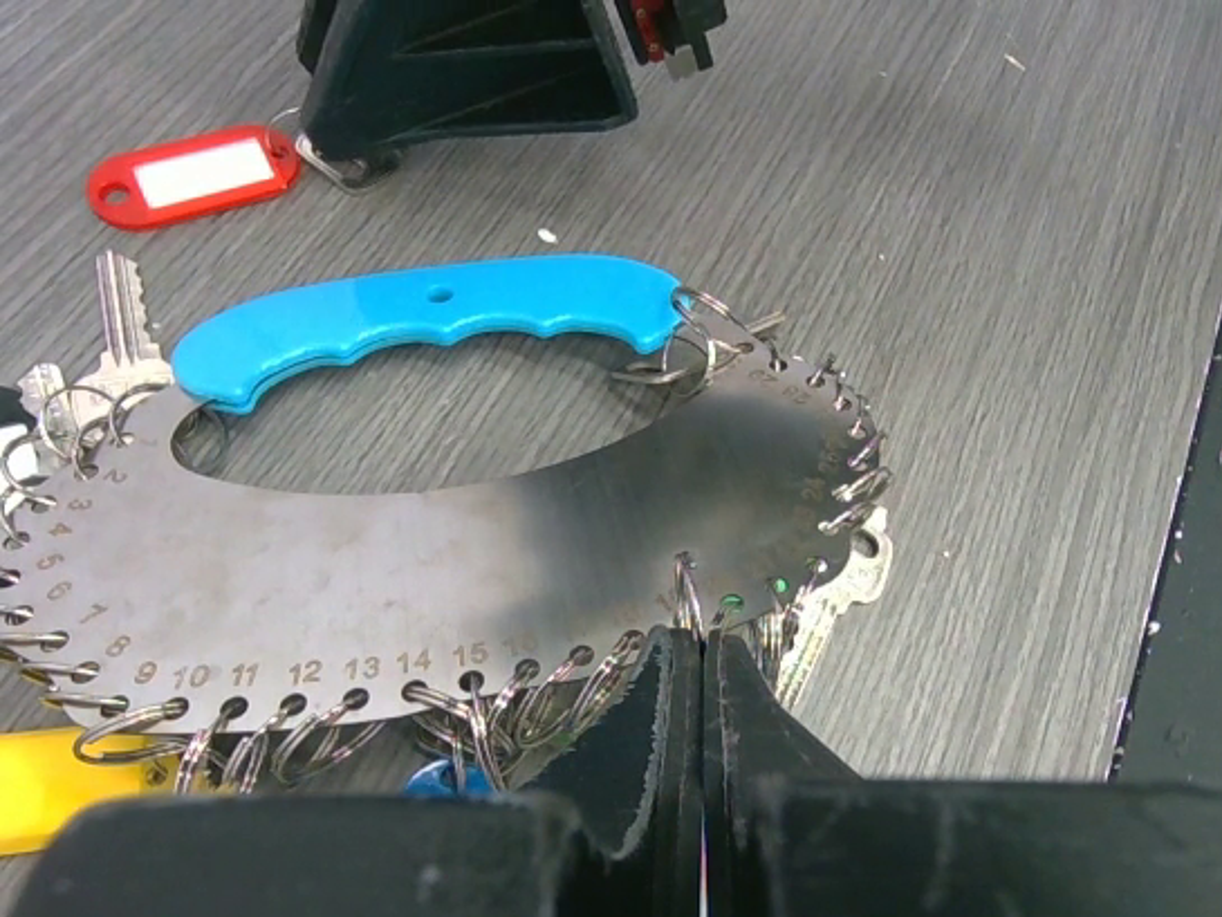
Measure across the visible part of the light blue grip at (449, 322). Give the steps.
Real size ≈ 11.4 cm
Endpoints: (173, 364), (674, 289)
Size in the image = √((674 − 173)² + (364 − 289)²) = 507 px
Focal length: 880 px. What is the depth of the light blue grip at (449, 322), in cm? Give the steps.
Distance from the camera = focal length × real size / size in the image = 880 × 11.4 / 507 = 19.8 cm
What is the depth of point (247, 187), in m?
0.22
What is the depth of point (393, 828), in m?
0.03
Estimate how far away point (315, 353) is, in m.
0.20
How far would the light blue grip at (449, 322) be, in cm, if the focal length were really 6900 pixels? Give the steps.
Distance from the camera = focal length × real size / size in the image = 6900 × 11.4 / 507 = 155.1 cm
